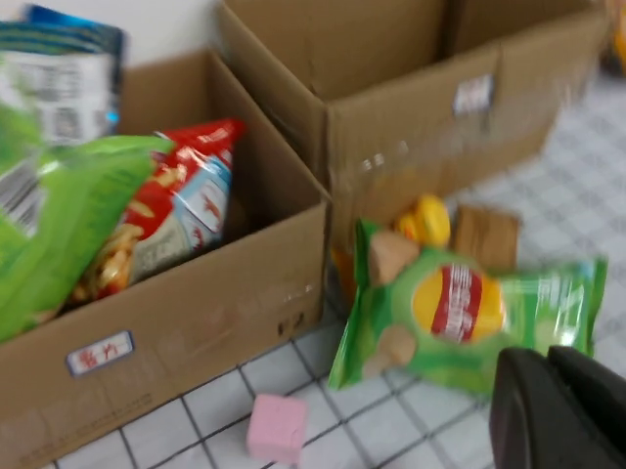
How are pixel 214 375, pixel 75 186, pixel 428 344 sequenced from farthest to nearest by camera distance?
1. pixel 214 375
2. pixel 428 344
3. pixel 75 186

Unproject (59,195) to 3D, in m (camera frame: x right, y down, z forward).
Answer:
(-0.134, -0.025, 0.318)

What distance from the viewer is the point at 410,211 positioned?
53.8 cm

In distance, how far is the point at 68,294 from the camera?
347 mm

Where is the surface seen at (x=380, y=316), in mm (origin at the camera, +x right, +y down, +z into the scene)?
(51, 53, 425)

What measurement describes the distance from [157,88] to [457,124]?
0.817 ft

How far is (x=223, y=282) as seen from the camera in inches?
14.80

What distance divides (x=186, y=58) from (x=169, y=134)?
0.119 meters

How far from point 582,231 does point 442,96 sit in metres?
0.222

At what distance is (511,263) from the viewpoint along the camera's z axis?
52.0 cm

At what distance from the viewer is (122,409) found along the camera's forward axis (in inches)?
16.72

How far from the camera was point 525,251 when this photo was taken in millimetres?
544

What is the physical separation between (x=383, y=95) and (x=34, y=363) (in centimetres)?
27.6

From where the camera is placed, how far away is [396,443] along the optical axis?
1.418 feet

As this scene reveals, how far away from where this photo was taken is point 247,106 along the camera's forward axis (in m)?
0.461

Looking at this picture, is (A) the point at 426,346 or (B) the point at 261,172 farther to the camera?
(B) the point at 261,172

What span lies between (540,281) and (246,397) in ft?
0.768

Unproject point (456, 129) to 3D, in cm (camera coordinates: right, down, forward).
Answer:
(11.9, -9.2, 48.1)

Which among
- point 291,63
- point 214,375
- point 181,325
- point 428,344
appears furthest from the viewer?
point 291,63

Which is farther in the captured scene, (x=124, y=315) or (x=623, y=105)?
(x=623, y=105)

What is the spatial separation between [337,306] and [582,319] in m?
0.189

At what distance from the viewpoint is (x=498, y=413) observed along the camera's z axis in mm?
111

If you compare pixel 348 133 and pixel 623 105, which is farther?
pixel 623 105
